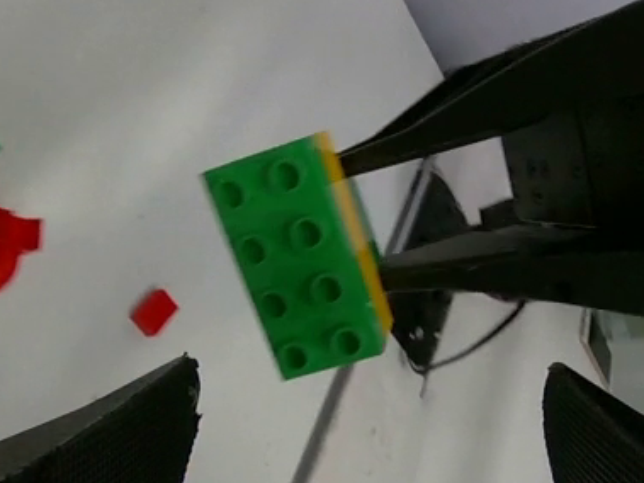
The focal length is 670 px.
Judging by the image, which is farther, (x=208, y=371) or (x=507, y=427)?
(x=507, y=427)

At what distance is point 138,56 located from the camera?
426 mm

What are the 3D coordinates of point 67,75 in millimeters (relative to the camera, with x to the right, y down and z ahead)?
(-137, -89, 385)

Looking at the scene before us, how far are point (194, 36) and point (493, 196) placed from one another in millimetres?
459

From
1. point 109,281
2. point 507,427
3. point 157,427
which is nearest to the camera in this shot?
point 157,427

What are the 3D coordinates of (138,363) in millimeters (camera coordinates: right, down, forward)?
(-102, 69, 381)

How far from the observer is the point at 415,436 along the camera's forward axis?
0.592m

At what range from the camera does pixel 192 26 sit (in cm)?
46.9

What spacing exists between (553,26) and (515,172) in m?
0.568

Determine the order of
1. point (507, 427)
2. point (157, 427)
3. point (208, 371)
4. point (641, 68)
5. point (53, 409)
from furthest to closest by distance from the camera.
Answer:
point (507, 427) → point (208, 371) → point (53, 409) → point (641, 68) → point (157, 427)

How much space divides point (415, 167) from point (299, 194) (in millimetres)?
515

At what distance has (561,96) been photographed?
17.0cm

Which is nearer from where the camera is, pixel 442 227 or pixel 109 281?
pixel 109 281

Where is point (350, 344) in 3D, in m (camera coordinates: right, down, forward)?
(0.008, 0.029, 0.186)

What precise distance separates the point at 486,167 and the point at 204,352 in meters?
0.504

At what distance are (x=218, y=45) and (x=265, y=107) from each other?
0.056 meters

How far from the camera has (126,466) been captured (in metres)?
0.111

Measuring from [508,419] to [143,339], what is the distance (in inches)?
19.93

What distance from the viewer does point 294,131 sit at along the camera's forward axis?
0.533 m

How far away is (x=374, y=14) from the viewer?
67.0 centimetres

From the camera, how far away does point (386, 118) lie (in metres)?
0.650

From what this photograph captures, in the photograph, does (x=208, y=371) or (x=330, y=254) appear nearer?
(x=330, y=254)

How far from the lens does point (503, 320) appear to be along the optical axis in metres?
0.784
